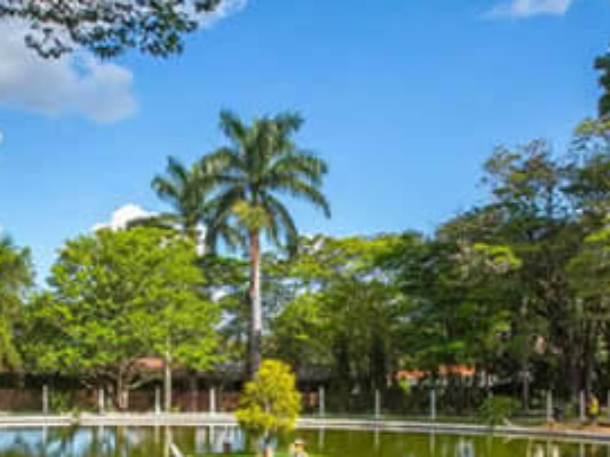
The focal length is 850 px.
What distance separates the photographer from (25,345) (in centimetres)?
3516

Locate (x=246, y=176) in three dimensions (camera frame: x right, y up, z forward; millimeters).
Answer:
(-2179, 1846, 31712)

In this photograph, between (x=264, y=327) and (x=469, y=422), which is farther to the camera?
(x=264, y=327)

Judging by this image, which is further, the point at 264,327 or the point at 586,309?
the point at 264,327

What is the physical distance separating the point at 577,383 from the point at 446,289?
5.93 m

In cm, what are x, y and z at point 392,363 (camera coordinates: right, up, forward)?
(383, -595, 3662)

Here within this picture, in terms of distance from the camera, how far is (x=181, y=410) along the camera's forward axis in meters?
36.0

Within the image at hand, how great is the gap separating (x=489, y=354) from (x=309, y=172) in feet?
33.7

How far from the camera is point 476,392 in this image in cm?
3545

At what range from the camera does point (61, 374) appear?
3686cm

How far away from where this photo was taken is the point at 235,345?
3901 cm

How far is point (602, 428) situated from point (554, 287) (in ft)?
19.8

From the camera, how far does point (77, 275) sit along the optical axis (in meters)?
33.8

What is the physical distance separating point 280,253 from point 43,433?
46.5ft

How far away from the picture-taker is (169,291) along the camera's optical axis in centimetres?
3336

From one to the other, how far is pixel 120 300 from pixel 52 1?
2838 cm

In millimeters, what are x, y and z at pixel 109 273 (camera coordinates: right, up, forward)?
(-7726, -1827, 33247)

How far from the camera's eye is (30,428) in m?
28.5

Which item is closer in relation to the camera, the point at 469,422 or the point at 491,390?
the point at 469,422

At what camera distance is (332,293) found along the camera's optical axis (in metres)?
35.7

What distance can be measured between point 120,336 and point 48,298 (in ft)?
13.6
